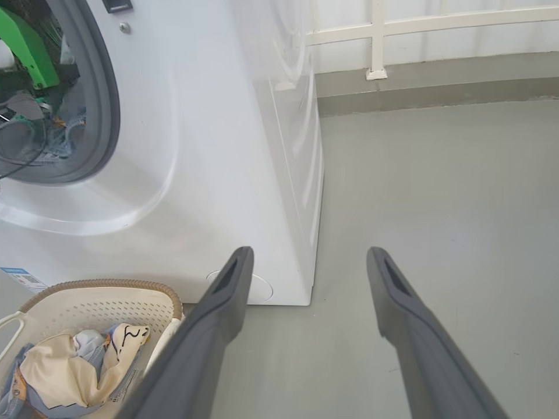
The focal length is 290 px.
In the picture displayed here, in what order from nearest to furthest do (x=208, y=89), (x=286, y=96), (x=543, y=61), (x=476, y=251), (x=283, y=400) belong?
(x=208, y=89) < (x=286, y=96) < (x=283, y=400) < (x=476, y=251) < (x=543, y=61)

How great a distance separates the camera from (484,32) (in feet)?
2.957

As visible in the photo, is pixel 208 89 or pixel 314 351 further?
pixel 314 351

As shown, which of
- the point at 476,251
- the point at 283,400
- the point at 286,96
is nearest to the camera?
the point at 286,96

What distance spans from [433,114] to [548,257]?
558 mm

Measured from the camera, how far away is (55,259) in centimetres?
46.3

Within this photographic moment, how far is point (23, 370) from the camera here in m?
0.393

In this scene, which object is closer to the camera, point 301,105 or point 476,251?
point 301,105

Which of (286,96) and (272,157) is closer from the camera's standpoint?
(272,157)

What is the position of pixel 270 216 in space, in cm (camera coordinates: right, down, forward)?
(-1.0, 0.8, 31.8)

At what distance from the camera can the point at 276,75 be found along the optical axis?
11.19 inches

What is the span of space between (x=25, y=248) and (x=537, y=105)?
1.255 metres

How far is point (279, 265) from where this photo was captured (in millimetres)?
380

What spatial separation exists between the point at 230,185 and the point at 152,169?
0.304ft

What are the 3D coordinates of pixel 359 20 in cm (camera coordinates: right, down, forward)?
(25.0, -59.3, 87.8)

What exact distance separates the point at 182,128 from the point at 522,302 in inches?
20.31

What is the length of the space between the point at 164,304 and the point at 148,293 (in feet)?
0.089

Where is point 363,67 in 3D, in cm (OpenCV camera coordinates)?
(29.3, -49.8, 98.7)

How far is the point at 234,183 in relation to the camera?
11.53 inches

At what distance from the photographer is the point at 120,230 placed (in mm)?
384

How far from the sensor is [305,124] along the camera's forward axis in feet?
1.444

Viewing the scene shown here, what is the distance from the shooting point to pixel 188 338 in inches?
2.57

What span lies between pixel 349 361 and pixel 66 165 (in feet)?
1.436
